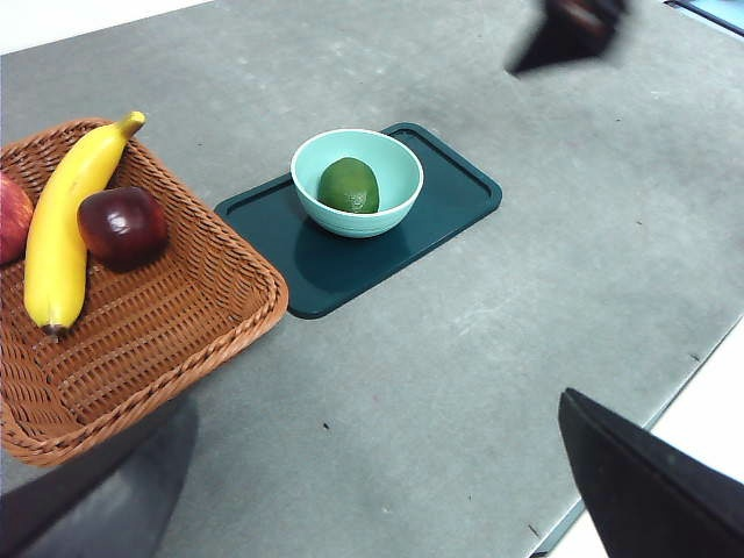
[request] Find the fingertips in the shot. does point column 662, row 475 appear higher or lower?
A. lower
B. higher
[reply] A. lower
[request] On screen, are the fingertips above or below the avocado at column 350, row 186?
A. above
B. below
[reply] B. below
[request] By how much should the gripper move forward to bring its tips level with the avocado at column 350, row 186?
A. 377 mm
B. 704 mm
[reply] A. 377 mm
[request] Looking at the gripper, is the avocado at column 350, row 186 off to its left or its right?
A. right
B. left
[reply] B. left
